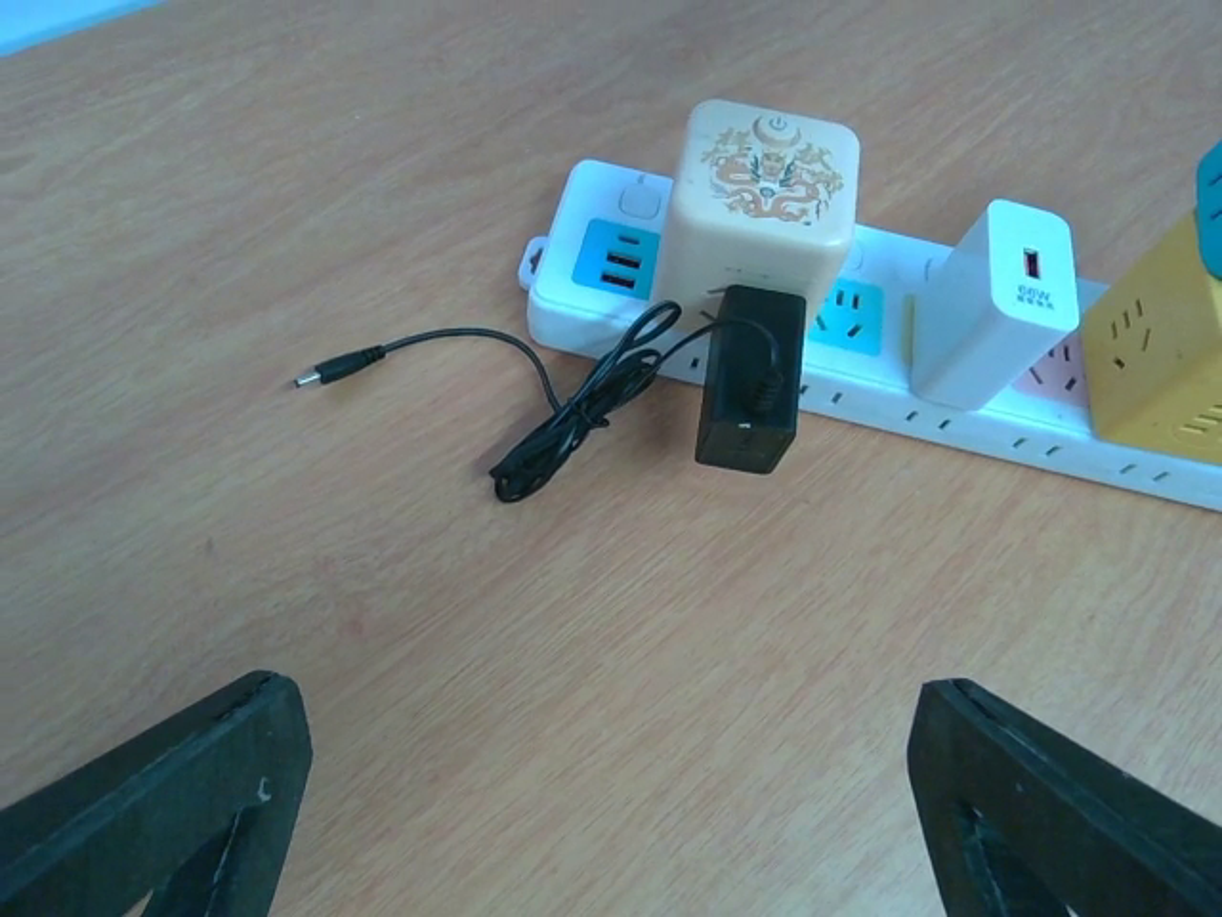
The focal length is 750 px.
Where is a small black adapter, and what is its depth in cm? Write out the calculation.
Pixel: (749, 411)
Opposite edges: (742, 471), (764, 291)
Apparent size = √((764 − 742)² + (471 − 291)²) = 181 px
Real size ≈ 5.7 cm
Distance from the camera = focal length × real size / apparent size = 750 × 5.7 / 181 = 23.6 cm
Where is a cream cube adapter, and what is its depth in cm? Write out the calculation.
Pixel: (760, 214)
Opposite edges: (668, 205), (851, 241)
Apparent size = √((851 − 668)² + (241 − 205)²) = 187 px
Real size ≈ 5.6 cm
Distance from the camera = focal length × real size / apparent size = 750 × 5.6 / 187 = 22.5 cm
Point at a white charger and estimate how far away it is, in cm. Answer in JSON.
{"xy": [999, 304], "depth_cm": 22.4}
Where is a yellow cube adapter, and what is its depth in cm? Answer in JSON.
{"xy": [1152, 333], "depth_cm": 24.8}
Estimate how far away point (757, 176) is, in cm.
22.7
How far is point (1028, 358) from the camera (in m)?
0.24
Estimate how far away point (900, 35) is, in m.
0.41
